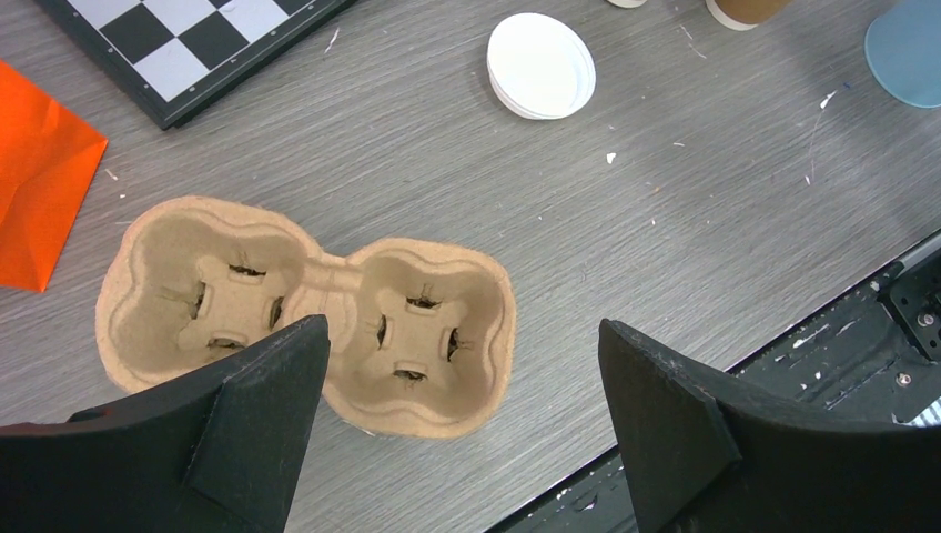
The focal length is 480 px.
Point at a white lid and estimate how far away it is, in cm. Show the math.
Location: (540, 66)
Edge pixels: (488, 66), (593, 66)
Apparent size = 593 - 488 = 105 px
Real size ≈ 8.8 cm
Depth = focal length × real size / apparent size = 480 × 8.8 / 105 = 40.2 cm
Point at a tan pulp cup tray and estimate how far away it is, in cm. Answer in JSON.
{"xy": [220, 272], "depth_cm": 28.7}
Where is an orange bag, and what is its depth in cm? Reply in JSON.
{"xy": [50, 144], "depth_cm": 28.2}
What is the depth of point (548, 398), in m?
0.345
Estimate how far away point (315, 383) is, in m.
0.138
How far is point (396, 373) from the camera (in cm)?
29.5
